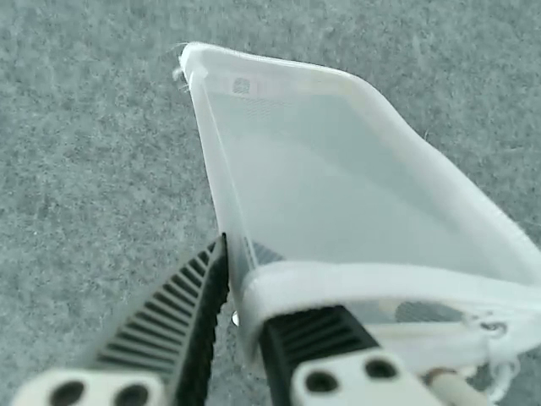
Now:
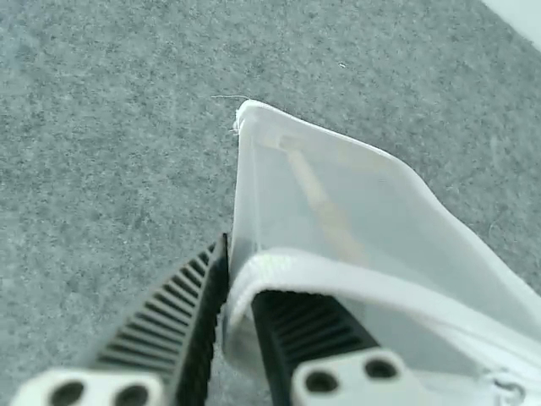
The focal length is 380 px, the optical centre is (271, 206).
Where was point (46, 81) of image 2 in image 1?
out of view
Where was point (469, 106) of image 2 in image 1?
[385, 7]
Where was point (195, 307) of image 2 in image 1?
on the gripper
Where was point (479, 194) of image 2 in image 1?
[408, 103]
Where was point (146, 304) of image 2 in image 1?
on the gripper
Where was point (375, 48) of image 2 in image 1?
out of view
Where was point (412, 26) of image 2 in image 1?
out of view
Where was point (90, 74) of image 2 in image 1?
out of view
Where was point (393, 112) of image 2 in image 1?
[300, 30]
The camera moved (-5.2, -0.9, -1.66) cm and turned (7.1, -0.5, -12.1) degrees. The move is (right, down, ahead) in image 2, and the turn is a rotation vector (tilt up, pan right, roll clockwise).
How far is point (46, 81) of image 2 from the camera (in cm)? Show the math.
In image 1: out of view, so can't triangulate
Estimated depth ≈ 25.7 cm
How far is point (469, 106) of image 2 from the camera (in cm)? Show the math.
In image 1: (385, 7)
Lens distortion: small
Corrected for the turn = (385, 7) rotated by (-7.1, 0.5, 12.1) degrees = (415, 89)
Shift in x = 415 - 469 = -54 px
Pixels from centre = 415 - 271 = 144 px
Depth = (focal length × move right - pixels from centre × move ahead) / shift = (380 × (-5.2) - 144 × (-1.66)) / (-54) = (-1976 - (-239.04)) / (-54) = -1736.96 / (-54) = 32.2 cm
